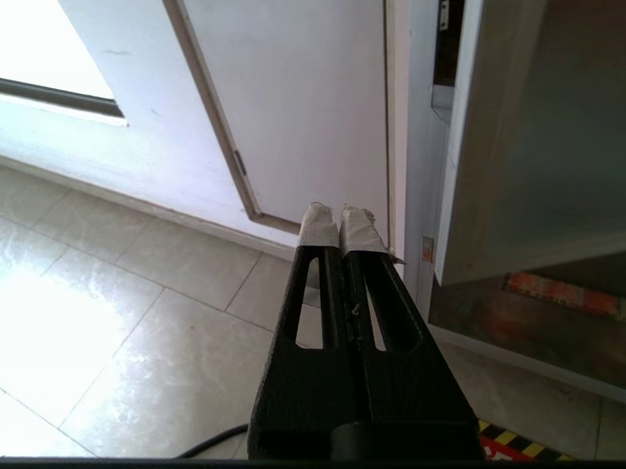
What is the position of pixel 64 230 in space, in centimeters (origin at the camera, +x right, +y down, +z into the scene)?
(-119.0, -2.1, 196.9)

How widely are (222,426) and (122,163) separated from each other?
112.1 cm

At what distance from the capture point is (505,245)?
36.5 centimetres

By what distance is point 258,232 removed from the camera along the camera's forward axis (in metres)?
1.637

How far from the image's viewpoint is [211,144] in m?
1.342

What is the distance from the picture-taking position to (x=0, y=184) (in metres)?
2.264

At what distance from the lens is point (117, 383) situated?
4.880 ft

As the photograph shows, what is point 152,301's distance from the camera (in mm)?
1657

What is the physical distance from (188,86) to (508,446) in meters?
1.342

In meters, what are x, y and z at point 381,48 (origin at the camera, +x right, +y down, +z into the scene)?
(0.139, -0.383, 0.870)

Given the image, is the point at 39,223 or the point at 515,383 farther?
the point at 39,223

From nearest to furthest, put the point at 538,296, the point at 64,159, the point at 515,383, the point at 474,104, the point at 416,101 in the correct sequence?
the point at 474,104 → the point at 416,101 → the point at 538,296 → the point at 515,383 → the point at 64,159

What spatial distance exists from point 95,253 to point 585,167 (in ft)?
6.382

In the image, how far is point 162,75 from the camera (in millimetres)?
1189

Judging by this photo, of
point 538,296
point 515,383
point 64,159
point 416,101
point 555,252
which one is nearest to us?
point 555,252

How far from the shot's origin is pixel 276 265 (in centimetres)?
164.8

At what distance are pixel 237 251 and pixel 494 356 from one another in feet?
3.348

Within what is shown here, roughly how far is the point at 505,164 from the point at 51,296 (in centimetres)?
196.5

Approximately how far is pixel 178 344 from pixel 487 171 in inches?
57.04

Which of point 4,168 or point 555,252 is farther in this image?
point 4,168

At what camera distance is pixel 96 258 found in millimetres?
1834

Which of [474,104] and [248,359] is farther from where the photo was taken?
[248,359]

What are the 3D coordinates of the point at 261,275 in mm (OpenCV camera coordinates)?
(-201, 159, 1633)
